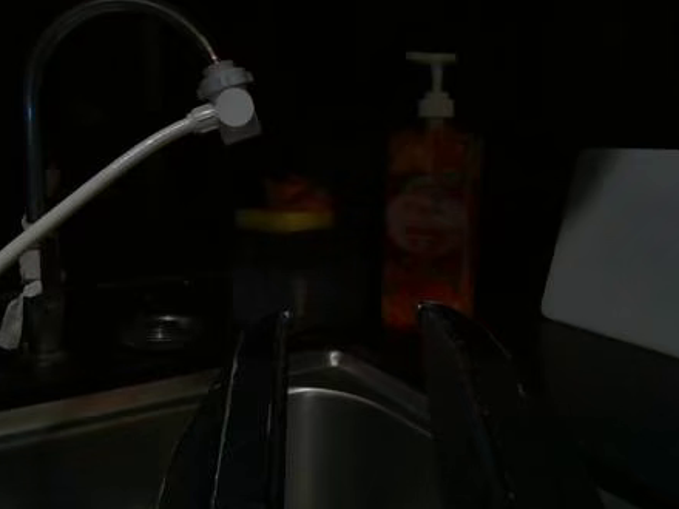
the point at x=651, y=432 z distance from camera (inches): 17.9
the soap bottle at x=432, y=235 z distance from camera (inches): 24.2
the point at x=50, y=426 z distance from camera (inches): 19.2
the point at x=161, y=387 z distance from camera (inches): 21.3
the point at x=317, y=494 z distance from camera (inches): 22.6
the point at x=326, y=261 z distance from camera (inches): 25.7
